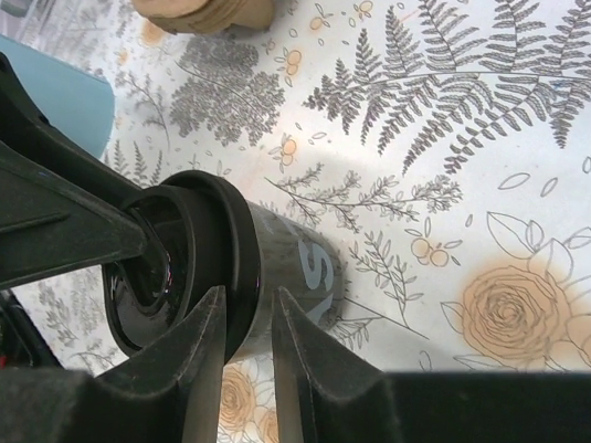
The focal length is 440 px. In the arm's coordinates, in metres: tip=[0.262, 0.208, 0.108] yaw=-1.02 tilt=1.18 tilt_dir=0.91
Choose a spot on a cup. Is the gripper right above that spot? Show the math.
Cup: pixel (302, 272)
Where the gripper would land: (263, 298)
Error right in the image ≈ -0.008 m (measured parallel to the ground, though from here the point appears right of the landing spot)
Error up in the image ≈ 0.013 m
Image right, in the arm's axes = (cos(yaw), sin(yaw)) = (cos(-1.02), sin(-1.02)) = (0.523, -0.852)
Image up, in the arm's axes = (-sin(yaw), cos(yaw)) = (0.852, 0.523)
Move = error right * image right + error up * image up = -0.008 * (0.523, -0.852) + 0.013 * (0.852, 0.523) = (0.007, 0.014) m
Goal = tip + move = (0.262, 0.208) + (0.007, 0.014) = (0.269, 0.222) m
Length of the move = sqrt(0.007^2 + 0.014^2) = 0.016 m
Lined up (within 0.02 m)? 0.016 < 0.02, so yes
